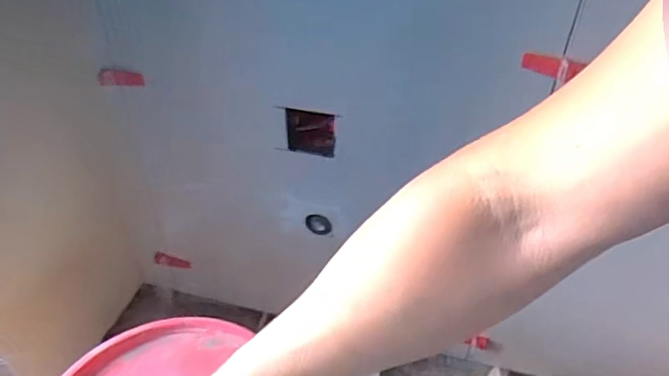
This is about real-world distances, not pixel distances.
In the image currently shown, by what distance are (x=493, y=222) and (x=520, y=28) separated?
42.6 centimetres

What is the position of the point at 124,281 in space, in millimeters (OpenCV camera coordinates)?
(-365, 162, 911)

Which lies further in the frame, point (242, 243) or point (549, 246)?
point (242, 243)

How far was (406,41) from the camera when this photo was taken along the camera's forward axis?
0.633 metres

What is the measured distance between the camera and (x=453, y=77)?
668 mm

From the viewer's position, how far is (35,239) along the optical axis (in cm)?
76.8

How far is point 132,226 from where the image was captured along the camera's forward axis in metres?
0.883

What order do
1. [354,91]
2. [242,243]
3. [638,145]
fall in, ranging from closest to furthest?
[638,145] → [354,91] → [242,243]

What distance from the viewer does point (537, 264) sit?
268 mm

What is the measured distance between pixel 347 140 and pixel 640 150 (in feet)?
1.860

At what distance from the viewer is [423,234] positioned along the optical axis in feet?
0.888

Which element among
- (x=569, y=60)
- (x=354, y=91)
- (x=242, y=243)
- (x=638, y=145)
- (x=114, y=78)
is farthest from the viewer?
(x=242, y=243)

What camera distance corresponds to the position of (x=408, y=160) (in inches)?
30.54

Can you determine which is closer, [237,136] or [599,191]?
[599,191]

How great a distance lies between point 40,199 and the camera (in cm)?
74.3

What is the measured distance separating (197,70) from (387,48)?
10.20 inches

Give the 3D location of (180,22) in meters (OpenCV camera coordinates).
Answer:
(-0.198, -0.212, 0.678)

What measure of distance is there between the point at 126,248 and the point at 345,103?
470 millimetres

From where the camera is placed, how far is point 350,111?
72.3 cm

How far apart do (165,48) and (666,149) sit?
644mm

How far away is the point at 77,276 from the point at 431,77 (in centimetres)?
63.5

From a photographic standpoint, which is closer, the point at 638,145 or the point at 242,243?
the point at 638,145

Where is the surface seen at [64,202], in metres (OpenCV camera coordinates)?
(-0.400, 0.022, 0.779)
